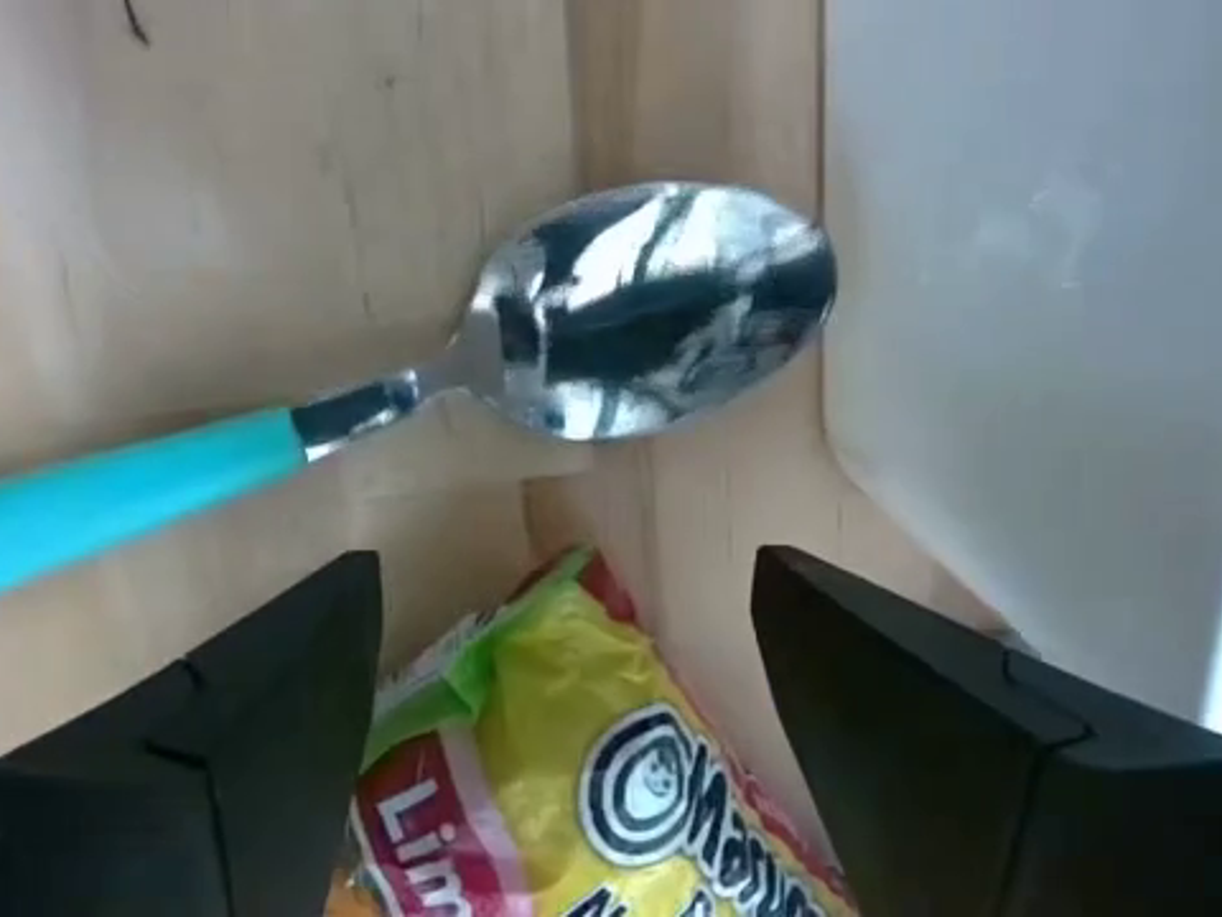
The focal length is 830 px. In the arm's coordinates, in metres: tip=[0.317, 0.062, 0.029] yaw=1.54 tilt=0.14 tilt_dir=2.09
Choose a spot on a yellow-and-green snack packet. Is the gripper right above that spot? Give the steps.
Yellow-and-green snack packet: at (551, 767)
Where the gripper would land: (542, 496)
Offset right in the image ≈ -0.005 m
Offset up in the image ≈ -0.023 m
Image right, in the arm's axes = (cos(yaw), sin(yaw)) = (cos(1.54), sin(1.54)) = (0.031, 1.000)
Image up, in the arm's axes = (-sin(yaw), cos(yaw)) = (-1.000, 0.031)
Move = offset right × image right + offset up × image up = -0.005 × (0.031, 1.000) + (-0.023) × (-1.000, 0.031) = (0.023, -0.006) m
New position = tip + move = (0.317, 0.062) + (0.023, -0.006) = (0.340, 0.056) m
Distance to move = √(0.023² + (-0.006)²) = 0.024 m
Lined up (within 0.02 m)? 0.024 ≥ 0.02, so no
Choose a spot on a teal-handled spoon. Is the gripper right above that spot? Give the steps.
Teal-handled spoon: at (6, 538)
Where the gripper would land: (542, 496)
Offset right in the image ≈ -0.082 m
Offset up in the image ≈ 0.001 m
Image right, in the arm's axes = (cos(yaw), sin(yaw)) = (cos(1.54), sin(1.54)) = (0.031, 1.000)
Image up, in the arm's axes = (-sin(yaw), cos(yaw)) = (-1.000, 0.031)
Move = offset right × image right + offset up × image up = -0.082 × (0.031, 1.000) + 0.001 × (-1.000, 0.031) = (-0.004, -0.082) m
New position = tip + move = (0.317, 0.062) + (-0.004, -0.082) = (0.313, -0.020) m
Distance to move = √((-0.004)² + (-0.082)²) = 0.082 m
Lined up (within 0.02 m)? 0.082 ≥ 0.02, so no
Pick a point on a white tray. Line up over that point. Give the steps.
White tray: at (1047, 255)
Where the gripper would land: (542, 496)
Offset right in the image ≈ 0.047 m
Offset up in the image ≈ 0.044 m
Image right, in the arm's axes = (cos(yaw), sin(yaw)) = (cos(1.54), sin(1.54)) = (0.031, 1.000)
Image up, in the arm's axes = (-sin(yaw), cos(yaw)) = (-1.000, 0.031)
Move = offset right × image right + offset up × image up = 0.047 × (0.031, 1.000) + 0.044 × (-1.000, 0.031) = (-0.043, 0.048) m
New position = tip + move = (0.317, 0.062) + (-0.043, 0.048) = (0.274, 0.110) m
Distance to move = √((-0.043)² + 0.048²) = 0.064 m
Lined up before the move (within 0.02 m)? 0.064 ≥ 0.02, so no
